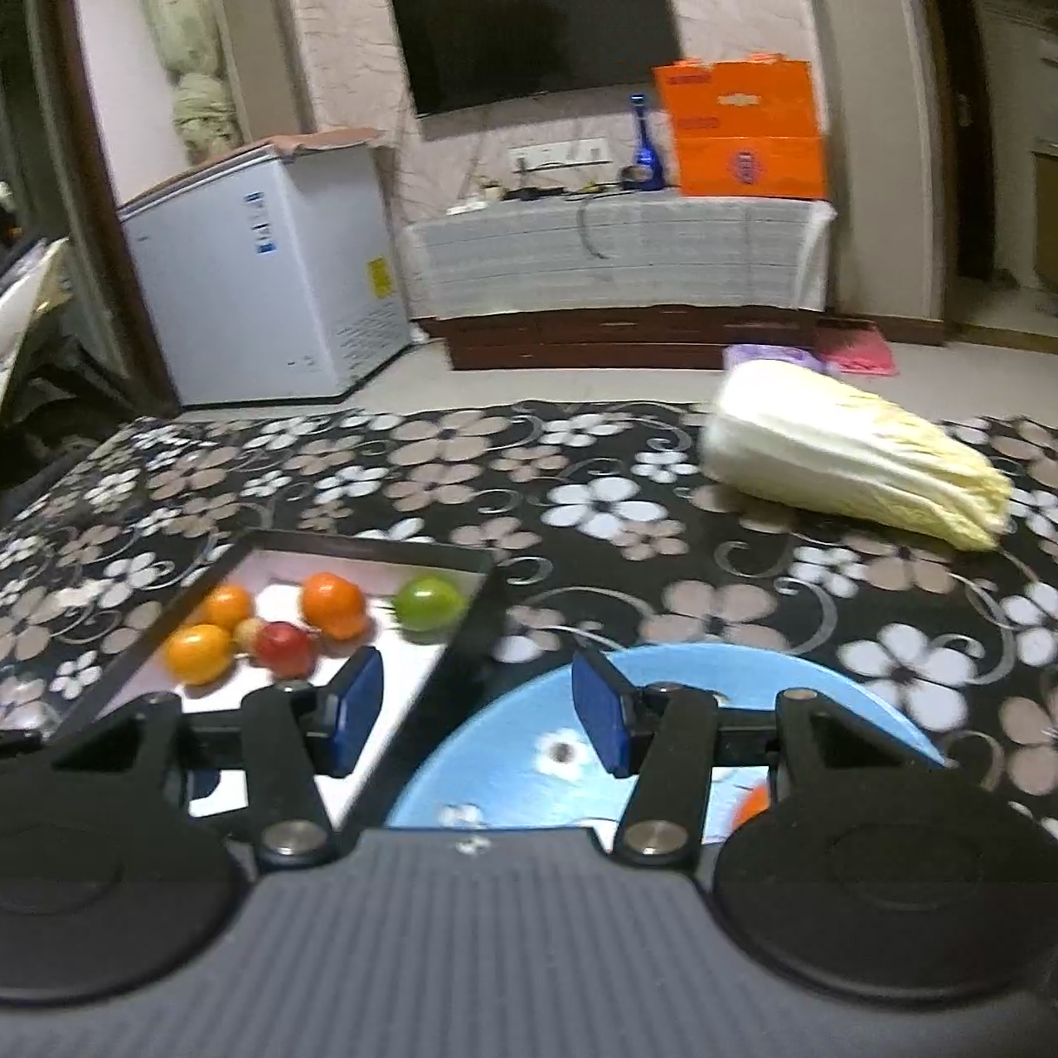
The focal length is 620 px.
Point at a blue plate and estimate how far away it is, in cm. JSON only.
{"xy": [524, 765], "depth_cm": 23.0}
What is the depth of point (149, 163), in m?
1.911
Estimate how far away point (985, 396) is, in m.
1.308
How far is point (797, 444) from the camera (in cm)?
31.7
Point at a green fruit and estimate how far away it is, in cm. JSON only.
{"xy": [427, 604], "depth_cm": 31.2}
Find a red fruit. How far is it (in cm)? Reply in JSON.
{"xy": [284, 649], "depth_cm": 29.8}
